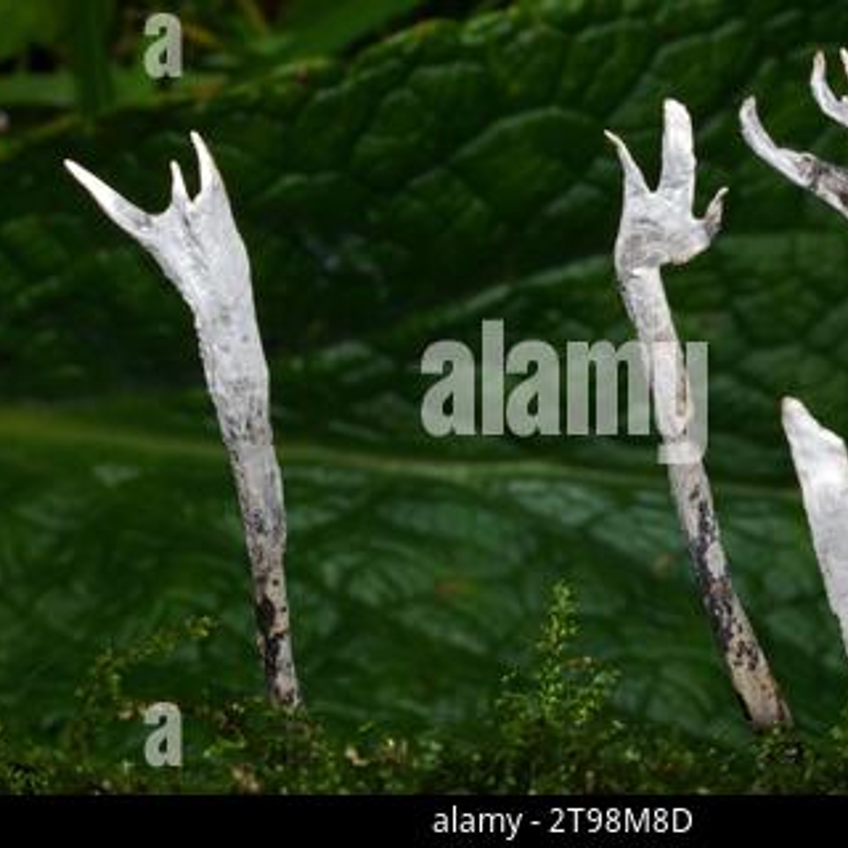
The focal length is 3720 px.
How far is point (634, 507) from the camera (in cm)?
31.6
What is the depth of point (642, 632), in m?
0.301
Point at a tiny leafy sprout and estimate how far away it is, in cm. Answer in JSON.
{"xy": [557, 677], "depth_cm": 24.1}
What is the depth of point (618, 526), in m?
0.315
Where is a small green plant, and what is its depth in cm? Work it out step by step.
Pixel: (555, 711)
Endpoints: (547, 791), (571, 592)
Apparent span = √((571 − 547)² + (791 − 592)²) = 200 px
Actual span ≈ 1.3 cm
Depth = focal length × actual span ÷ apparent span = 3720 × 1.3 ÷ 200 = 24.2 cm
